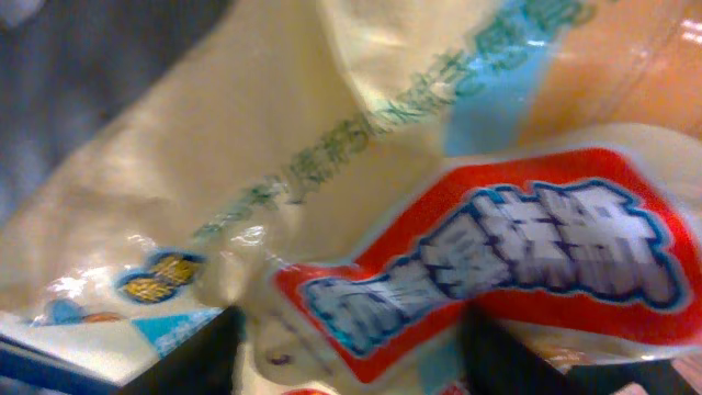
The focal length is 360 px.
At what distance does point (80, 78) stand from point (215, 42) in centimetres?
3.8

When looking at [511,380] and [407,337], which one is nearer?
[511,380]

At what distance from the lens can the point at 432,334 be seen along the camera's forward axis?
8.5 centimetres

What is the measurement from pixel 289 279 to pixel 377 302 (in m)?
0.022

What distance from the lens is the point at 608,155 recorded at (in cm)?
6.9

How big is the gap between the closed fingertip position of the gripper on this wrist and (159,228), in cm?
6.0

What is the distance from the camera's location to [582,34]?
0.069 m

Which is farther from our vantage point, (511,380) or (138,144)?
(138,144)

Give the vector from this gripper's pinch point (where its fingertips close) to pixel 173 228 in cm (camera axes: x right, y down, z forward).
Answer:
(-4.9, -2.5, 0.4)

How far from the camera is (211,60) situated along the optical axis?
86 millimetres

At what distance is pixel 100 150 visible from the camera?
0.098 metres

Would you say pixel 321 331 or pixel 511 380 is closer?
pixel 511 380

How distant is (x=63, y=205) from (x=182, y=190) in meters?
0.044

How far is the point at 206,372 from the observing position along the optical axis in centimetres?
7.2

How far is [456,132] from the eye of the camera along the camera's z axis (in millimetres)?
77

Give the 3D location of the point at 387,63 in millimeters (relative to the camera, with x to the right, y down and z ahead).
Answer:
(8, -29, 77)

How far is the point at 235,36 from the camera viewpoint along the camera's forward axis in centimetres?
8.4

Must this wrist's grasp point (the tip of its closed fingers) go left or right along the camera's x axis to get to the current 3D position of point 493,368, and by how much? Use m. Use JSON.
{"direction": "right", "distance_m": 0.029}

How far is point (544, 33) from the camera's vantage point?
0.070 meters

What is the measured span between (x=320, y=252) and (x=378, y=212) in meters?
0.018

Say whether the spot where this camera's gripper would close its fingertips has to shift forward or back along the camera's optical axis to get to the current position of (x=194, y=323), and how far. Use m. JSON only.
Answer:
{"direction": "forward", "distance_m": 0.018}

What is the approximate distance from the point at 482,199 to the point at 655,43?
44 mm

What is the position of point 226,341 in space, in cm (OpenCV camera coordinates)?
(-2.9, 3.3, 8.2)

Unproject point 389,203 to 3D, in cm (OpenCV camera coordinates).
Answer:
(0.9, 0.1, 8.1)

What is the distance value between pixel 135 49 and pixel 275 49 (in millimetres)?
36
